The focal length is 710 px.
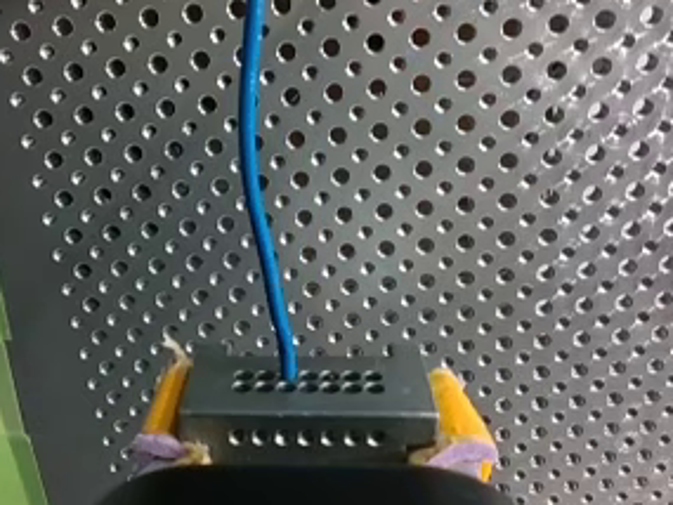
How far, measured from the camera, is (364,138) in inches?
13.60

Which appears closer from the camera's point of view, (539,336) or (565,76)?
(565,76)

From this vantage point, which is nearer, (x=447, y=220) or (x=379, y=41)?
(x=379, y=41)

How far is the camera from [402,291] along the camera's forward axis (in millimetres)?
377

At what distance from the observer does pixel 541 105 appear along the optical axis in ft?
1.114

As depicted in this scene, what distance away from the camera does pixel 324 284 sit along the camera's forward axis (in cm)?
37.5

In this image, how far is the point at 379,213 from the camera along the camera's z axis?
36.3 cm

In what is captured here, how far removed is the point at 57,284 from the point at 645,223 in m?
0.304

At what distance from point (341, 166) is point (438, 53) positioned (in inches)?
2.68

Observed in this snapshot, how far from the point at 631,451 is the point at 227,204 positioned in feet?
0.889

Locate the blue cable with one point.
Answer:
[253, 182]

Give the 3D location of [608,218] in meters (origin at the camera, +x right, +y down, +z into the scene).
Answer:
(0.134, -0.017, 0.362)

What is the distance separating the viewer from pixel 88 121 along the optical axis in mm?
344

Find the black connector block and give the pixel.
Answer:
[305,404]

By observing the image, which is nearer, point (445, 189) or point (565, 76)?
point (565, 76)

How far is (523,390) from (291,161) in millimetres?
184

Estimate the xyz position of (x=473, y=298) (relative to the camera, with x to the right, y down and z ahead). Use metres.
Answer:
(0.072, 0.024, 0.379)

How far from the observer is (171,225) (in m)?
0.362

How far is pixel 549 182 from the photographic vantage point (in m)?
0.354
